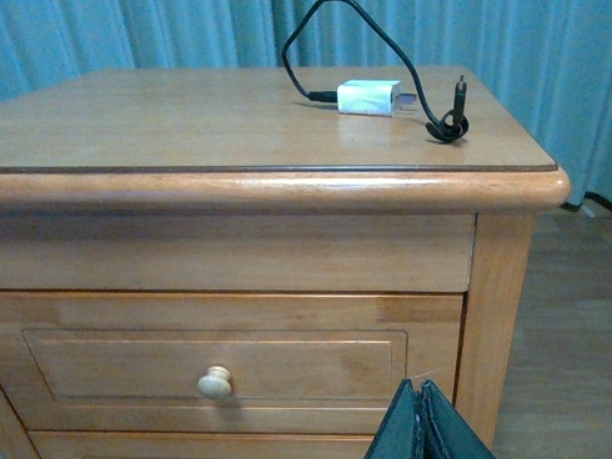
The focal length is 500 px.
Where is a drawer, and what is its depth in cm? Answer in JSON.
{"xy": [81, 361], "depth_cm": 37.7}
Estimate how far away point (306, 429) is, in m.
0.41
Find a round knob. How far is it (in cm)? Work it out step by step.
Pixel: (215, 386)
Edge pixels: (214, 366), (214, 398)
Size in the image = 398 - 366 = 32 px
Physical size ≈ 2.4 cm
Depth = focal length · physical size / size in the image = 500 · 2.4 / 32 = 37.5 cm
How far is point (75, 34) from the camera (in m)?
1.09
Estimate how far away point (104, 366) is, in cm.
37.9
